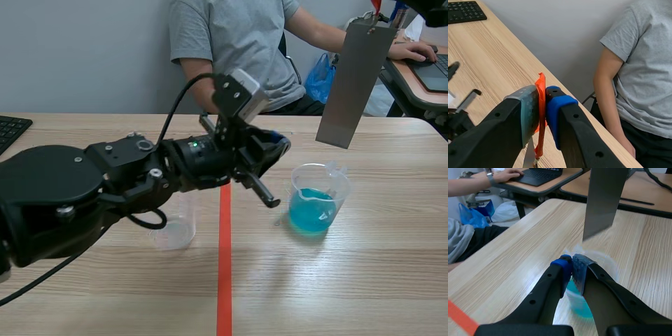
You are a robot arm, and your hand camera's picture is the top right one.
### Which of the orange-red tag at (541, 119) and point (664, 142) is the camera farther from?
point (664, 142)

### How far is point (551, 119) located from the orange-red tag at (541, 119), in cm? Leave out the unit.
1.5

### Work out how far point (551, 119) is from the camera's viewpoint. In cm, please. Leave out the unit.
11.1

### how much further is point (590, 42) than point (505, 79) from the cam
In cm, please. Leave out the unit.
39.7

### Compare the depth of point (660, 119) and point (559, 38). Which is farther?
point (559, 38)

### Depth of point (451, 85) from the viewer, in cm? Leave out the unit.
51.7

